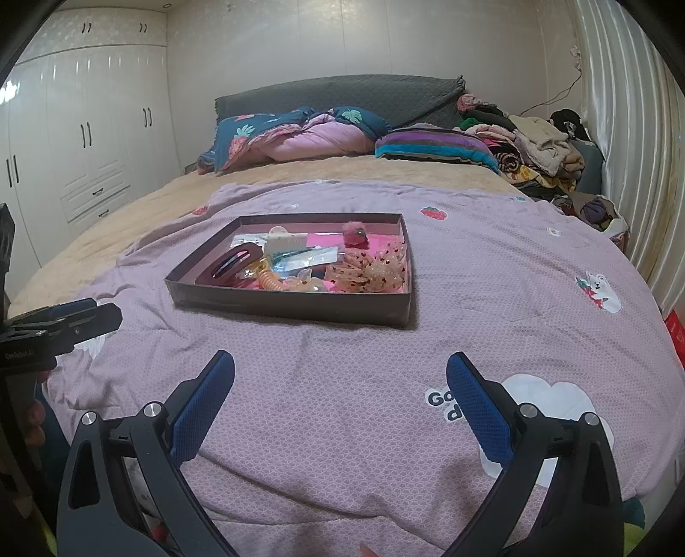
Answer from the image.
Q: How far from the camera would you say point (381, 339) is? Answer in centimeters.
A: 24.6 centimeters
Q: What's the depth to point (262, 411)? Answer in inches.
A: 7.3 inches
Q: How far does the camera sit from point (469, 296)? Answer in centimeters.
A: 28.4 centimeters
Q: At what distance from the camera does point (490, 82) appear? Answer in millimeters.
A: 1468 millimeters
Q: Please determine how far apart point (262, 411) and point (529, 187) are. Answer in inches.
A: 71.9 inches
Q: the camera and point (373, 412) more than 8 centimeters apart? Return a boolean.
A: true
